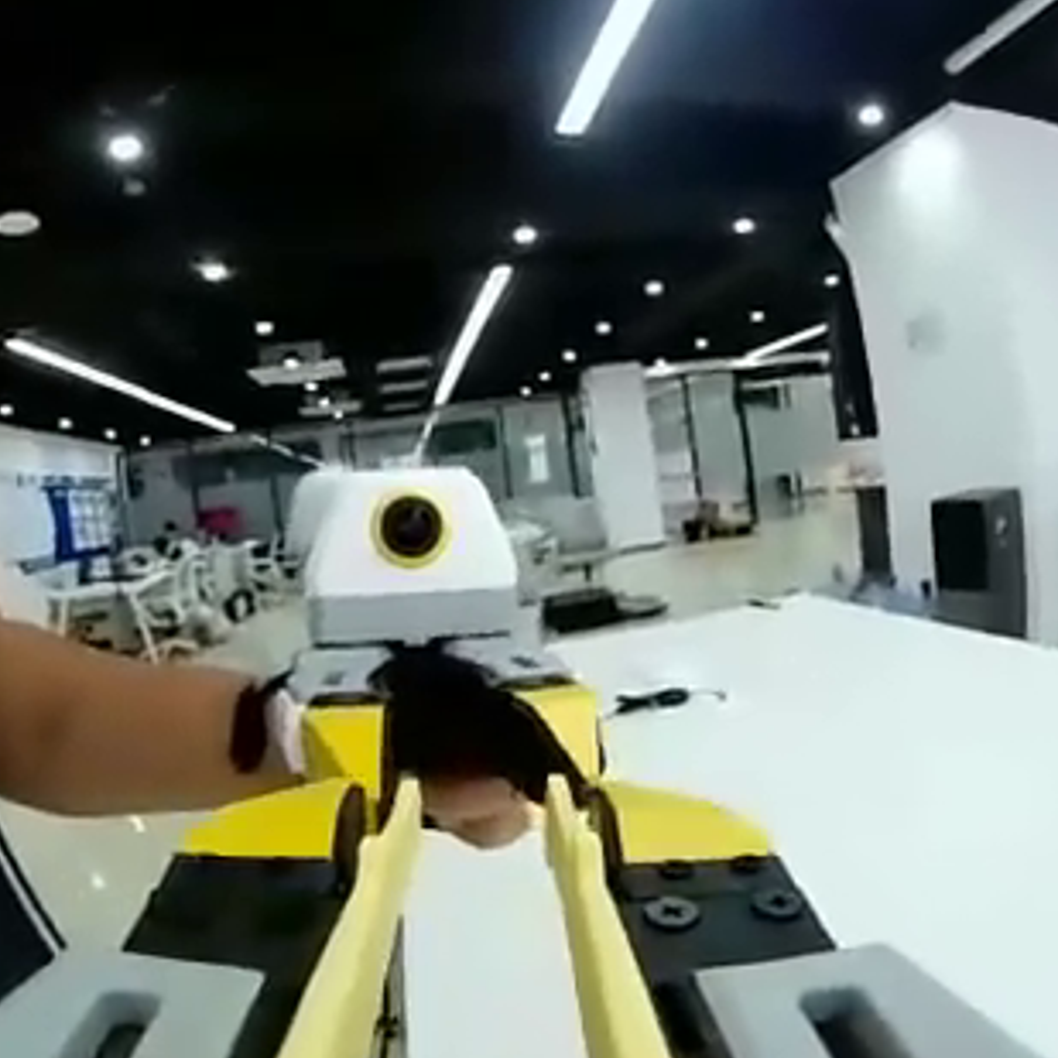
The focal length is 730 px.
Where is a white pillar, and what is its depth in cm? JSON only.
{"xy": [624, 474], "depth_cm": 523.9}
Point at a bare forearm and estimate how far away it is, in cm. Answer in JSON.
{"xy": [70, 731], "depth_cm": 32.0}
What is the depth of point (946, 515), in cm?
251.4
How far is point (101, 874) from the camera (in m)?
2.13
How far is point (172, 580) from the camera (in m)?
5.32
